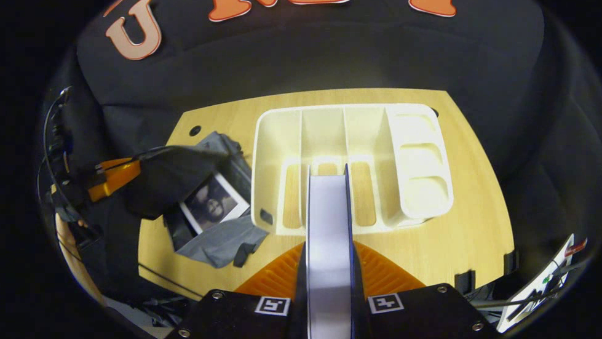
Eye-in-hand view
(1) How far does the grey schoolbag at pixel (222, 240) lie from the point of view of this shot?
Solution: Roughly 41.6 centimeters.
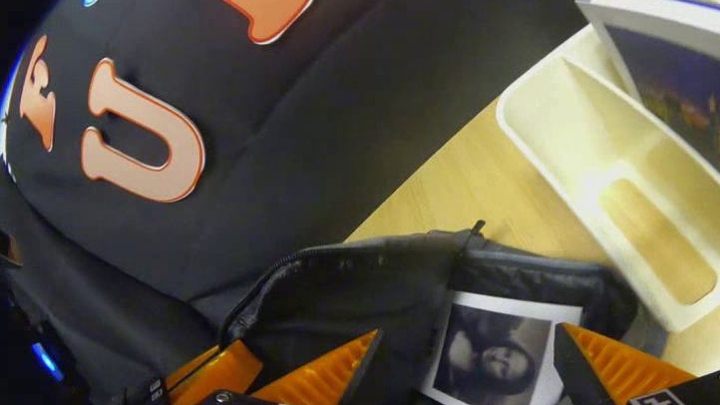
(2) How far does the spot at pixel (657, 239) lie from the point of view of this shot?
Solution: Roughly 20.9 centimeters.
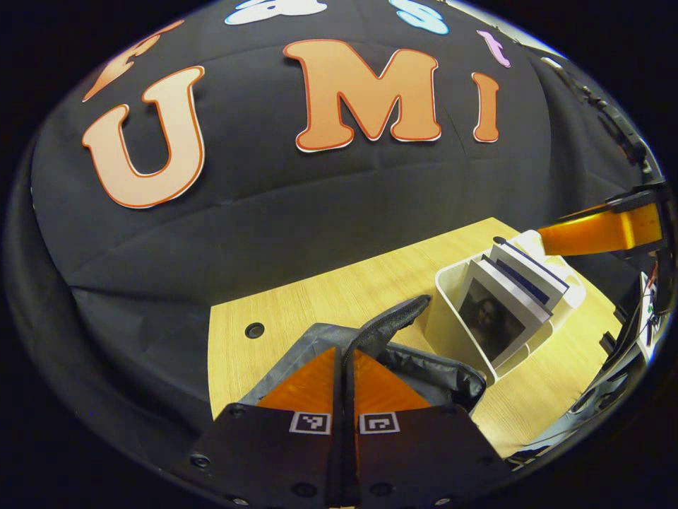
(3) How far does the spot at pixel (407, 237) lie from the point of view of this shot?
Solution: Roughly 71.6 centimeters.
